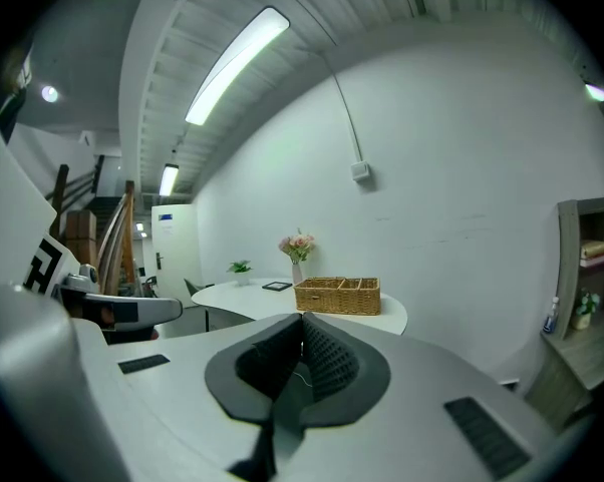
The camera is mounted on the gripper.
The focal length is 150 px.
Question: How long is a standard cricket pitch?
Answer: A cricket pitch is 22 yards long, or about 20 metres.

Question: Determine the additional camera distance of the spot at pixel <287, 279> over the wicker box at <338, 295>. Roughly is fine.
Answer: approximately 619 millimetres

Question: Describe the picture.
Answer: A wide-angle view past a dark gripper shows a white table with a woven basket, a vase of pink flowers and a small green plant, with shelves to the right and stairs to the left.

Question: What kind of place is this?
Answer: It is an indoor room with plain pale walls, a white table and a staircase in the background.

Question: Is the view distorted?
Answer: Yes, it has a wide fisheye look with curved lines and dark corners.

